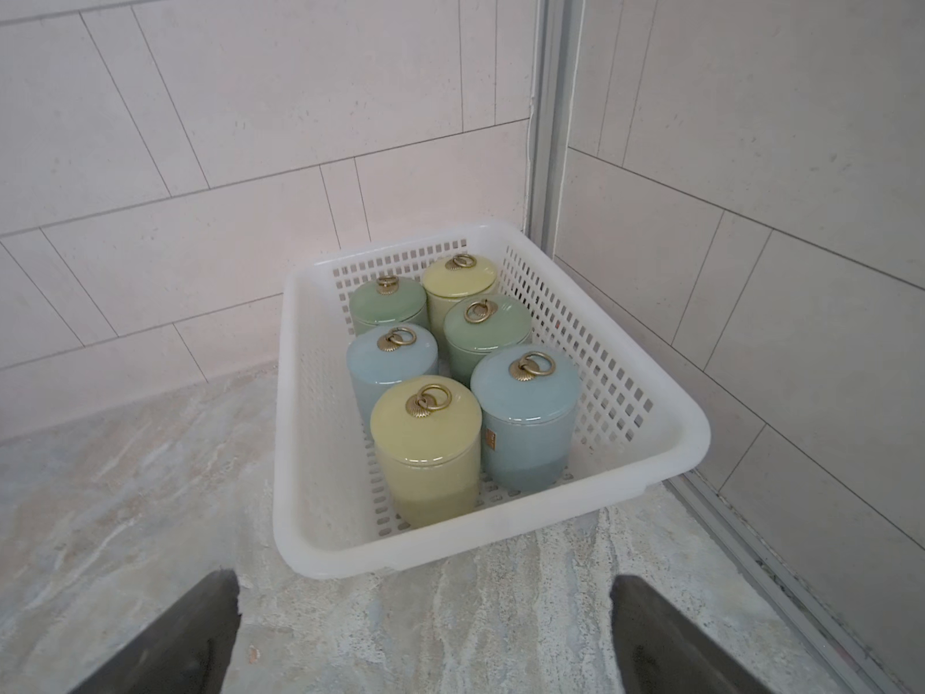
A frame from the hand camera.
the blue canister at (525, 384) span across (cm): 6.7
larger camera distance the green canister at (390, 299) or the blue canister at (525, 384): green canister
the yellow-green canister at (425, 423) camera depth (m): 0.271
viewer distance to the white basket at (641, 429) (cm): 27.9
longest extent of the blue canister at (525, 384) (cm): 10.8
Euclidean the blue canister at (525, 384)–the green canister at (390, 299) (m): 0.169
